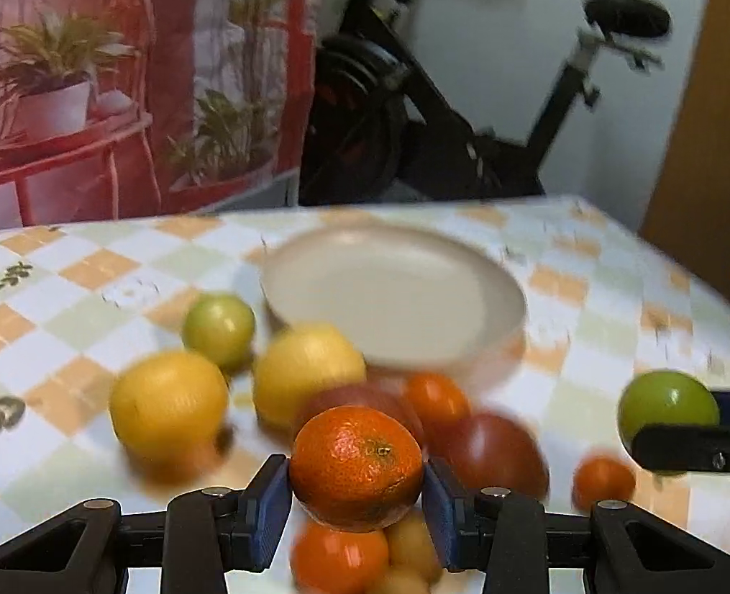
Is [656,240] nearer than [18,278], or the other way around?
[18,278]

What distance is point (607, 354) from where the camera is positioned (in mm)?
397

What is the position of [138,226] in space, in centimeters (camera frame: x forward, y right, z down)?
(49.4, -22.1, -7.2)

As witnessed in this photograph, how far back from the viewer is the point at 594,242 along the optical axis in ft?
1.910

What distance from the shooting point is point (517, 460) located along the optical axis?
226mm

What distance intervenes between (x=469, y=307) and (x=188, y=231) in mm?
269

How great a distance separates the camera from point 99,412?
0.288m

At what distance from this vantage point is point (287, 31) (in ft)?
3.873

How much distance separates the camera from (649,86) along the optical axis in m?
1.242

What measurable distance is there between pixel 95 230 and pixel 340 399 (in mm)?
368

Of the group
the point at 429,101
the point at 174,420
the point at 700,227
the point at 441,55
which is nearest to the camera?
the point at 174,420

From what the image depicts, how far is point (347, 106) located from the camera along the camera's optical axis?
1402 mm

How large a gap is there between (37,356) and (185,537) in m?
0.304

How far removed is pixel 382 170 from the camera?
4.790ft

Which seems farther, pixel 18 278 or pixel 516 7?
pixel 516 7

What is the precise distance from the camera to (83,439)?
0.268m

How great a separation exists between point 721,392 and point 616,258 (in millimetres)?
371

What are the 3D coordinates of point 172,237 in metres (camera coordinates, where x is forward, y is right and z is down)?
(0.476, -0.178, -0.057)

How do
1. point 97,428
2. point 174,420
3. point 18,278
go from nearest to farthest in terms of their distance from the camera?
point 174,420, point 97,428, point 18,278

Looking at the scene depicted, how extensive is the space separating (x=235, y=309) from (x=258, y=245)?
6.30 inches

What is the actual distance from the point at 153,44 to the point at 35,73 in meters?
0.255

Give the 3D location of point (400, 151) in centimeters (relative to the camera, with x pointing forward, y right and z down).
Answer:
(143.3, 9.8, -39.7)
